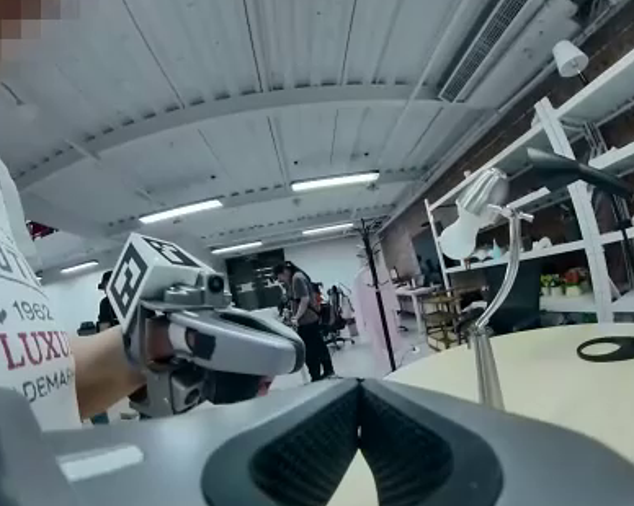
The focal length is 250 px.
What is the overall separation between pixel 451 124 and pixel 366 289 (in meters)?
2.406

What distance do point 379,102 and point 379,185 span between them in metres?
2.022

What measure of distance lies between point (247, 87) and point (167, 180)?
1.859m

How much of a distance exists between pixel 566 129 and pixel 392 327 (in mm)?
2283

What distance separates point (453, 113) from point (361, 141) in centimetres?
119.1

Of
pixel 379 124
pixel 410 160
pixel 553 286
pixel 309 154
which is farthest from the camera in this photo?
pixel 410 160

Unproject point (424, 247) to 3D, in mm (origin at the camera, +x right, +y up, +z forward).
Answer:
(1741, 101, 3776)

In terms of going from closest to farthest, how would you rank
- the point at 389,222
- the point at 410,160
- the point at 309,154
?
the point at 309,154
the point at 410,160
the point at 389,222

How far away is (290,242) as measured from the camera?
202.62 inches

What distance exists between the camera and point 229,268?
5.368 m

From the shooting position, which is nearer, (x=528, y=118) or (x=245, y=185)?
(x=528, y=118)

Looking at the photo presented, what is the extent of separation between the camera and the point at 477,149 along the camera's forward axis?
99.08 inches

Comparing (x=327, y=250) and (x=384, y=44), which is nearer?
(x=384, y=44)

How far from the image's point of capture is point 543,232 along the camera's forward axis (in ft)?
5.723

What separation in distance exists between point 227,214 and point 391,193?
10.088 ft

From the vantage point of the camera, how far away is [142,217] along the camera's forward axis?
3097 mm

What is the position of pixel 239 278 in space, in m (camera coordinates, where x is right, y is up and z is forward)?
(-1.687, -0.539, 5.322)

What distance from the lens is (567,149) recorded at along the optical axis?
3.114 feet

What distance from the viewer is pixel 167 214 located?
314.7cm

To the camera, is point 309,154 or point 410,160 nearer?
point 309,154

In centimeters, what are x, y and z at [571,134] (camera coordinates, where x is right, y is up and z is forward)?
(180.7, 90.9, 113.1)

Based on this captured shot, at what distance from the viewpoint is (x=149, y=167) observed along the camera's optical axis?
2.686m

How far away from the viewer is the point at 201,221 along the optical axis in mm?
4608
